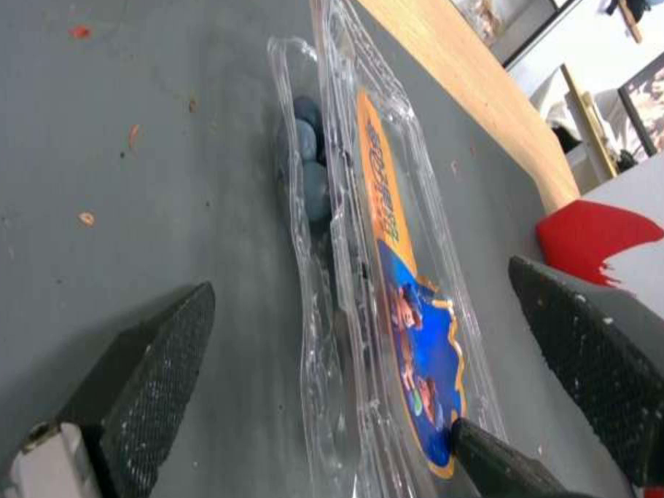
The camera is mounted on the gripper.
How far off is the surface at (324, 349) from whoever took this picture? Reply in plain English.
Seen from the camera, the surface at (324, 349) lies at a depth of 14.6 centimeters.

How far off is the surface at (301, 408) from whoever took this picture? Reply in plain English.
Seen from the camera, the surface at (301, 408) lies at a depth of 13.2 centimeters.

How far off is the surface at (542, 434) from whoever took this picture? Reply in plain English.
Seen from the camera, the surface at (542, 434) lies at a depth of 23.8 centimeters.

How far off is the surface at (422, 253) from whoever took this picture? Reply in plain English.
Seen from the camera, the surface at (422, 253) lies at a depth of 22.9 centimeters.

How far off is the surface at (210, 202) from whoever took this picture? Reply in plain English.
Seen from the camera, the surface at (210, 202) lies at a depth of 13.8 centimeters.

